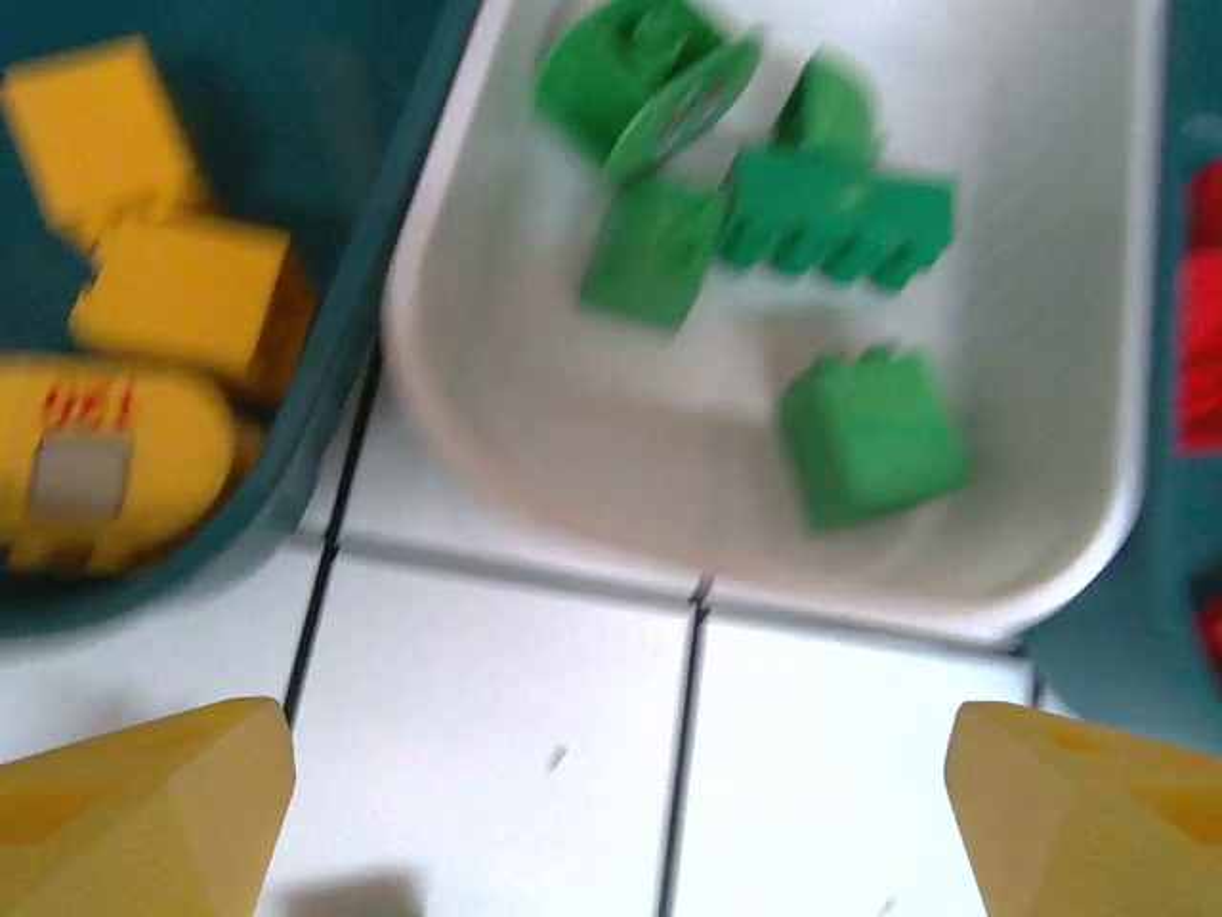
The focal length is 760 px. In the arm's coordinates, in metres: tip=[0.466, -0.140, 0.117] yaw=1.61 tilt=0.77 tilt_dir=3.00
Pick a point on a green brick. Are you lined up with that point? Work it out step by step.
Green brick: at (871, 440)
Spot straight below the gripper: (544, 714)
Gap right in the image ≈ 0.078 m
Gap up in the image ≈ 0.066 m
Image right, in the arm's axes = (cos(yaw), sin(yaw)) = (cos(1.61), sin(1.61)) = (-0.039, 0.999)
Image up, in the arm's axes = (-sin(yaw), cos(yaw)) = (-0.999, -0.039)
Move = gap right * image right + gap up * image up = 0.078 * (-0.039, 0.999) + 0.066 * (-0.999, -0.039) = (-0.069, 0.075) m
Goal = tip + move = (0.466, -0.140) + (-0.069, 0.075) = (0.397, -0.065) m
Distance to move = sqrt((-0.069)^2 + 0.075^2) = 0.102 m
Lined up (within 0.02 m)? 0.102 >= 0.02, so no
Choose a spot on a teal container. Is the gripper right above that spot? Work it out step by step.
Teal container: at (308, 100)
Spot straight below the gripper: (544, 714)
Gap right in the image ≈ -0.076 m
Gap up in the image ≈ 0.175 m
Image right, in the arm's axes = (cos(yaw), sin(yaw)) = (cos(1.61), sin(1.61)) = (-0.039, 0.999)
Image up, in the arm's axes = (-sin(yaw), cos(yaw)) = (-0.999, -0.039)
Move = gap right * image right + gap up * image up = -0.076 * (-0.039, 0.999) + 0.175 * (-0.999, -0.039) = (-0.172, -0.083) m
Goal = tip + move = (0.466, -0.140) + (-0.172, -0.083) = (0.294, -0.223) m
Distance to move = sqrt((-0.172)^2 + (-0.083)^2) = 0.191 m
Lined up (within 0.02 m)? 0.191 >= 0.02, so no
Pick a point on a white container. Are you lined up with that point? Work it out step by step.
White container: at (631, 438)
Spot straight below the gripper: (544, 714)
Gap right in the image ≈ 0.022 m
Gap up in the image ≈ 0.074 m
Image right, in the arm's axes = (cos(yaw), sin(yaw)) = (cos(1.61), sin(1.61)) = (-0.039, 0.999)
Image up, in the arm's axes = (-sin(yaw), cos(yaw)) = (-0.999, -0.039)
Move = gap right * image right + gap up * image up = 0.022 * (-0.039, 0.999) + 0.074 * (-0.999, -0.039) = (-0.075, 0.019) m
Goal = tip + move = (0.466, -0.140) + (-0.075, 0.019) = (0.391, -0.121) m
Distance to move = sqrt((-0.075)^2 + 0.019^2) = 0.077 m
Lined up (within 0.02 m)? 0.077 >= 0.02, so no
